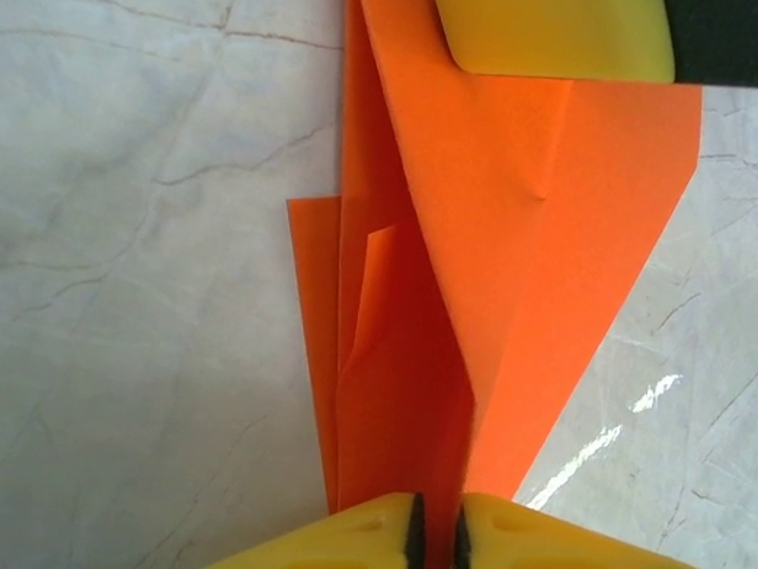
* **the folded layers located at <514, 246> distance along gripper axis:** 0.03 meters
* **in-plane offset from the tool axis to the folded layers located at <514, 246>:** 0.01 meters right; 0.04 meters up
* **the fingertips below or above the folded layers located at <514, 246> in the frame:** below
